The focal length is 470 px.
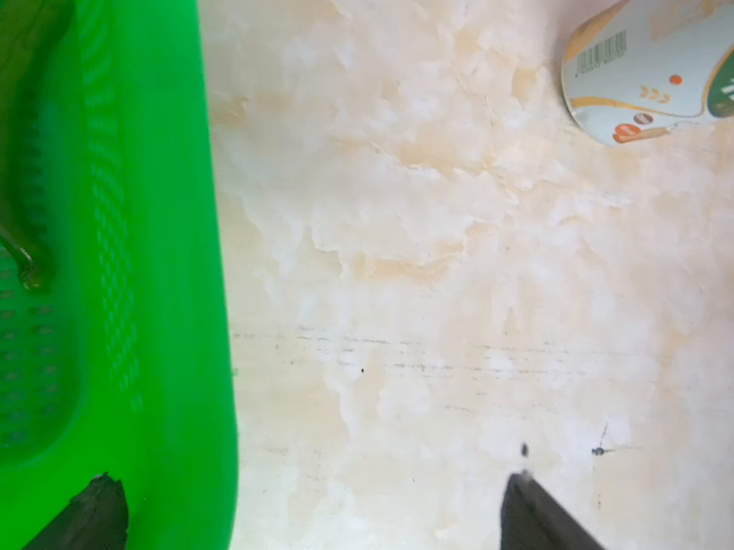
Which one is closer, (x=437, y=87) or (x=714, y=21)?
(x=714, y=21)

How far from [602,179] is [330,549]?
0.222 metres

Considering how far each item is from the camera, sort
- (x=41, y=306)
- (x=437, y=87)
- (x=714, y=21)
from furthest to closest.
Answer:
(x=437, y=87)
(x=714, y=21)
(x=41, y=306)

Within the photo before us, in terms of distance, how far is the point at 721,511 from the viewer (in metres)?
0.303

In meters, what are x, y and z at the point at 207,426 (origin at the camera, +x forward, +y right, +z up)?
(0.091, -0.032, -0.028)

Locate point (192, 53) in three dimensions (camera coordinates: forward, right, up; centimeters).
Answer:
(8.8, -3.6, 4.2)

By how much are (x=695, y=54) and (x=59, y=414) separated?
269 millimetres

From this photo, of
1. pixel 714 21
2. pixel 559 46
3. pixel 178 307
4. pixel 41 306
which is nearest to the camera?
pixel 178 307

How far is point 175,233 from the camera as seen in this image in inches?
3.48

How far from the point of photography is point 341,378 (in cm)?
20.5

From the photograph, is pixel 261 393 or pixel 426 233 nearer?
pixel 261 393

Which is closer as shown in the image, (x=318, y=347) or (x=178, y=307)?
(x=178, y=307)

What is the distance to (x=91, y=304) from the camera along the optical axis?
6.00 inches

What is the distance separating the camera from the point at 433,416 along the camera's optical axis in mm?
224

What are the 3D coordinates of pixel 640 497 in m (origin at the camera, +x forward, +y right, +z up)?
(0.277, 0.143, -0.110)

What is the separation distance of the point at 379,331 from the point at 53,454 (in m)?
0.133

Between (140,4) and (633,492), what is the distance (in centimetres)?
30.8

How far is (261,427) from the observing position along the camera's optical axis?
7.47 inches

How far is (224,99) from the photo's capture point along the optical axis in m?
0.183

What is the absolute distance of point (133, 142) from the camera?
0.089 metres

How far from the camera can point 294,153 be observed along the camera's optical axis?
196 mm

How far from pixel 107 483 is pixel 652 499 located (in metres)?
0.289

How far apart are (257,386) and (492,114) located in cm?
16.7
